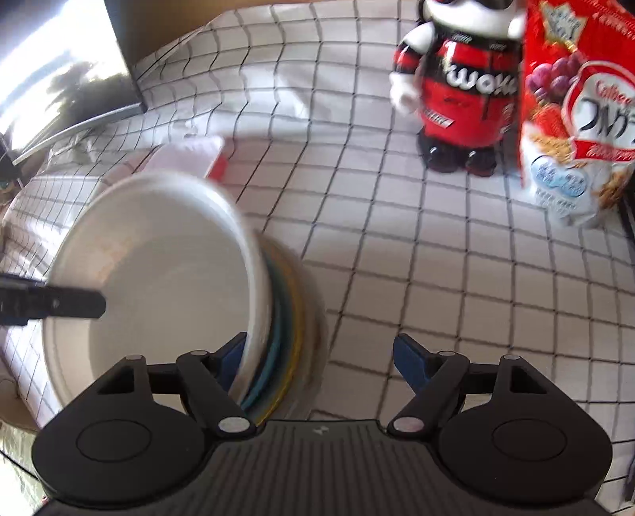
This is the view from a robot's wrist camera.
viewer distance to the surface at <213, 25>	27.0cm
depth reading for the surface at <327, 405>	20.3cm
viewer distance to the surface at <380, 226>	26.8cm
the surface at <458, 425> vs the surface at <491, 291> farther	The surface at <491, 291>
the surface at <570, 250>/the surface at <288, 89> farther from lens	The surface at <288, 89>
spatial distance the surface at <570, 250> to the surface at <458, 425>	28.6cm
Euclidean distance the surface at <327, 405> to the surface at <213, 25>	44.6cm
